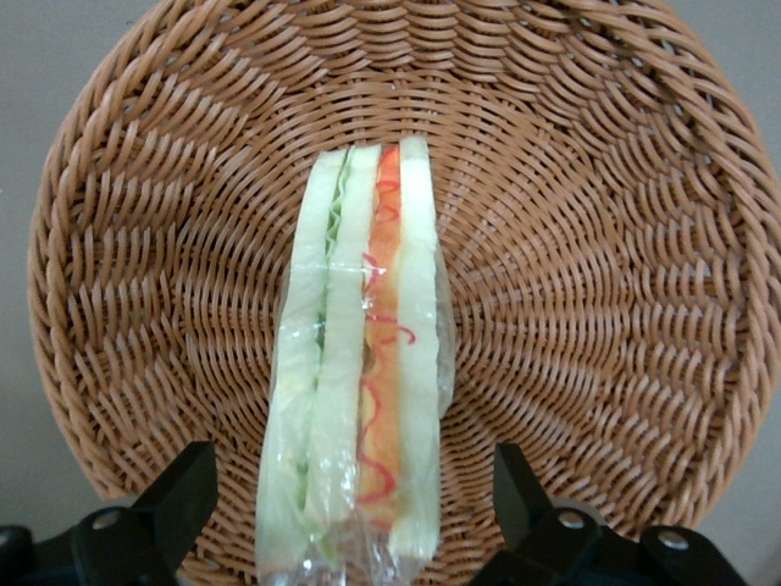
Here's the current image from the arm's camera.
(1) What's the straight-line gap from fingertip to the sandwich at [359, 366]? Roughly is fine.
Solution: Close to 4cm.
